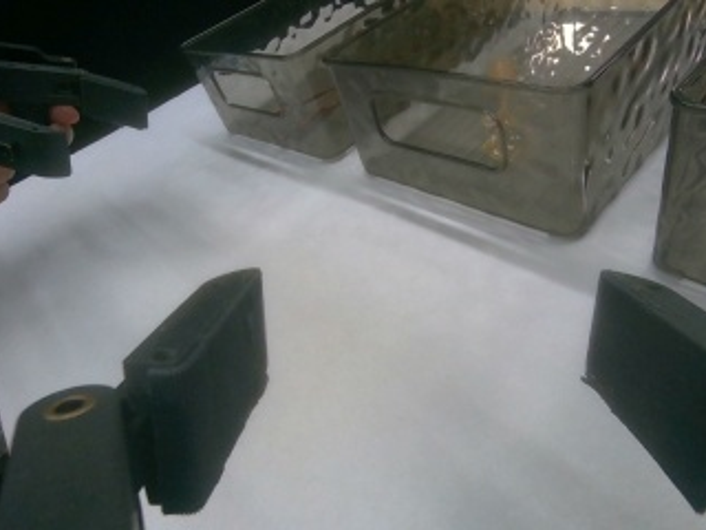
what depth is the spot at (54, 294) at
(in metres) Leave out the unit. 0.324
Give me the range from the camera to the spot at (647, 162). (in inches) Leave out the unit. 9.4
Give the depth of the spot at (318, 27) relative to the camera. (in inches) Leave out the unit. 18.2
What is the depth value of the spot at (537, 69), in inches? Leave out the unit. 13.4
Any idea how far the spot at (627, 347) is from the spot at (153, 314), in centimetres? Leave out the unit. 25.3
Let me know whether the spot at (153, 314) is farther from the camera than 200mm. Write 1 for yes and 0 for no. 1
